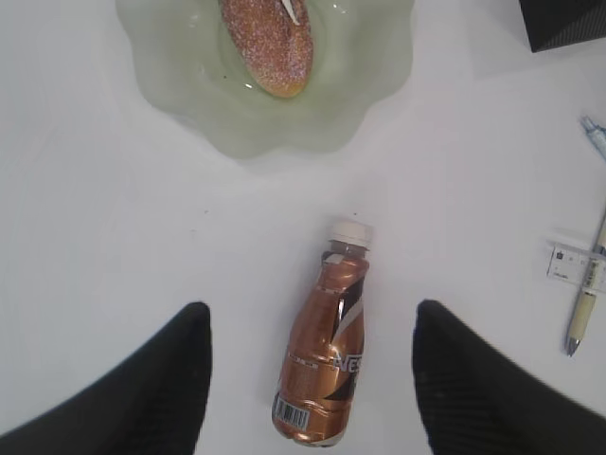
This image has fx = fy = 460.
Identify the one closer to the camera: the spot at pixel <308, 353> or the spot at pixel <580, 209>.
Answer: The spot at pixel <308, 353>.
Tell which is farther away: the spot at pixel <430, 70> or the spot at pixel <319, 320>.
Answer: The spot at pixel <430, 70>.
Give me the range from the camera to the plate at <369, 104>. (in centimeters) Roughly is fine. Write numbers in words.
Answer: Thirty-five centimetres.
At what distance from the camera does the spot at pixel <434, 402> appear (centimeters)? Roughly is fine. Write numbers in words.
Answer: Ten centimetres.
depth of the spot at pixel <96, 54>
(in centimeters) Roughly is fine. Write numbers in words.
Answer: Thirty-nine centimetres.
